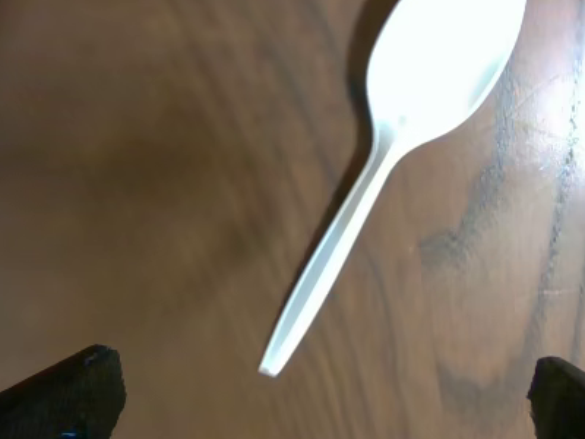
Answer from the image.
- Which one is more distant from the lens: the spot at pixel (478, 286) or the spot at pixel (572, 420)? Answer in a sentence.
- Checking the spot at pixel (478, 286) against the spot at pixel (572, 420), the farther from the camera turns out to be the spot at pixel (478, 286).
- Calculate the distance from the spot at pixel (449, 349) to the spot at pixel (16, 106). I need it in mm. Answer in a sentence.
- The distance of the spot at pixel (449, 349) from the spot at pixel (16, 106) is about 178 mm.
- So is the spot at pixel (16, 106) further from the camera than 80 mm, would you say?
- yes
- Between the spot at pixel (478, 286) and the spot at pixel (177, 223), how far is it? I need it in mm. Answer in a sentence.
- Going straight from the spot at pixel (177, 223) to the spot at pixel (478, 286) covers 113 mm.
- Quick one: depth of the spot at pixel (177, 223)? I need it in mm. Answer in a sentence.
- The spot at pixel (177, 223) sits 172 mm from the camera.
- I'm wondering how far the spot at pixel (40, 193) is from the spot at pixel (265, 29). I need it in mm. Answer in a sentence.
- Taking depth into account, the spot at pixel (265, 29) and the spot at pixel (40, 193) are 97 mm apart.
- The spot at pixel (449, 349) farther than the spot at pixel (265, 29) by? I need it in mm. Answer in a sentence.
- Along the optical axis, the spot at pixel (449, 349) is offset behind the spot at pixel (265, 29) by 38 mm.
